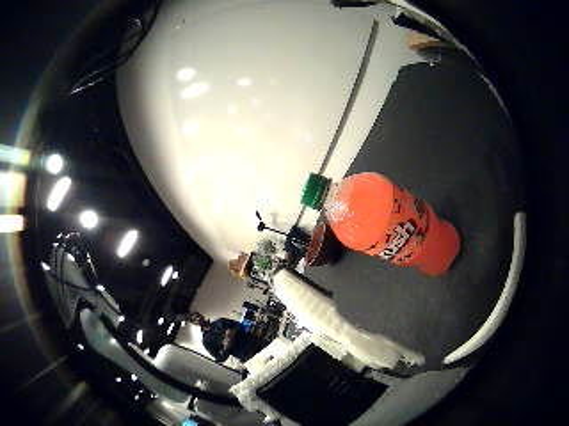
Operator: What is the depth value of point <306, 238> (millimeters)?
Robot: ~1503 millimeters.
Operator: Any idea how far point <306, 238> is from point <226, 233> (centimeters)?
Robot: ~159.9 centimeters.
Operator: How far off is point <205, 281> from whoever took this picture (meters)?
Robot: ~4.735 meters.
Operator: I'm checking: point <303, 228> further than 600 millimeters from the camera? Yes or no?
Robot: Yes.
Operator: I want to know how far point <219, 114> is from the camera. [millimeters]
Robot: ~789 millimeters.
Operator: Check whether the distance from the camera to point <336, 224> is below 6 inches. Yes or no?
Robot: Yes.
